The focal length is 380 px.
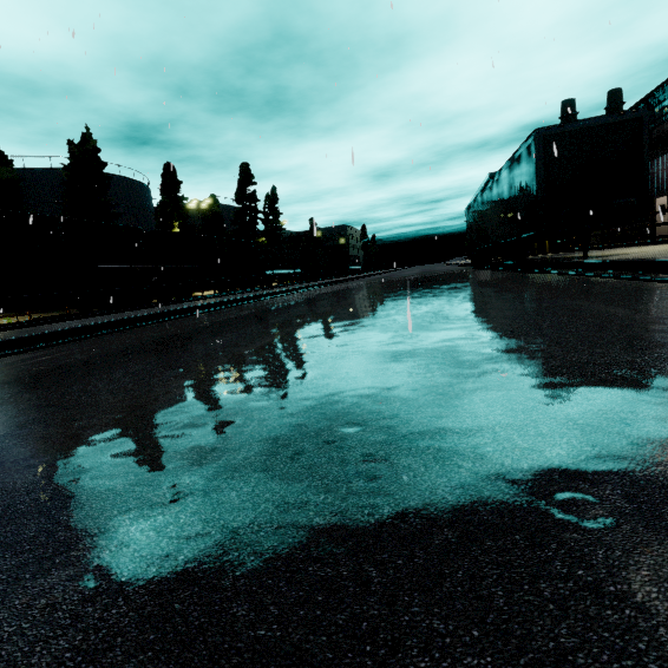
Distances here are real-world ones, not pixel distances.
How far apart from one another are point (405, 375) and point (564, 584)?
1.66 m

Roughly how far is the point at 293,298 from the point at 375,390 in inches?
537

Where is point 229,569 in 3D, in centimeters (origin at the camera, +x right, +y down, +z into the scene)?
(-26, 59, 95)

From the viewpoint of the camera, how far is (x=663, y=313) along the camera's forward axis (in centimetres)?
338

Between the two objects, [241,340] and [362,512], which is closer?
[362,512]

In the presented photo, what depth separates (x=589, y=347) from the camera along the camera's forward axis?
258 cm

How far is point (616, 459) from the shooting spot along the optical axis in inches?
48.3

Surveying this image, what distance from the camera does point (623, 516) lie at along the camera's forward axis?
975 millimetres

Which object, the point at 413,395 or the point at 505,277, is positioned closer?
the point at 413,395

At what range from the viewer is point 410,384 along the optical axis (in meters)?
2.26

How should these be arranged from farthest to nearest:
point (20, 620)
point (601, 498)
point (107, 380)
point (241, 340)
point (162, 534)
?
point (241, 340) > point (107, 380) > point (162, 534) > point (601, 498) > point (20, 620)

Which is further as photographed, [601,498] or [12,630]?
[601,498]

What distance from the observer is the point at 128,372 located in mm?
3751

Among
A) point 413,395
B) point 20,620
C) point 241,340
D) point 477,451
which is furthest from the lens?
point 241,340

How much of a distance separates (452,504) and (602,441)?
657 millimetres

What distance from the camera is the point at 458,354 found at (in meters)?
2.82

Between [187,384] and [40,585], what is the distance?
2038 mm

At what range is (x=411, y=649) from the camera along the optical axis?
2.30ft

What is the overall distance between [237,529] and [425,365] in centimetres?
182

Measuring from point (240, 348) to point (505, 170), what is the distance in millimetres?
13439

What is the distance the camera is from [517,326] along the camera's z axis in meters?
3.62

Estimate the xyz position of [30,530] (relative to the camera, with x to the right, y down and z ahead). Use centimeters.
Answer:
(-99, 64, 122)

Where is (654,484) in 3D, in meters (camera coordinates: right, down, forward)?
(0.90, 0.42, 1.08)
